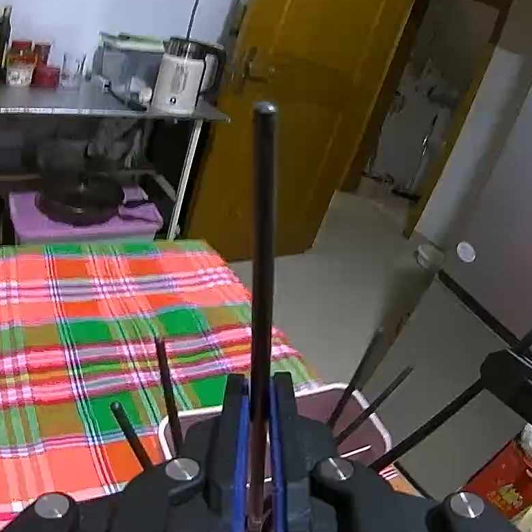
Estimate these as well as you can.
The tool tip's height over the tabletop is 24.0 centimetres.
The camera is 33.7 centimetres above the tabletop.
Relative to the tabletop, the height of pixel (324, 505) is 26.8 centimetres.
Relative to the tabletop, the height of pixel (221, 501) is 26.3 centimetres.
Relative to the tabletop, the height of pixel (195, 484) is 26.2 centimetres.
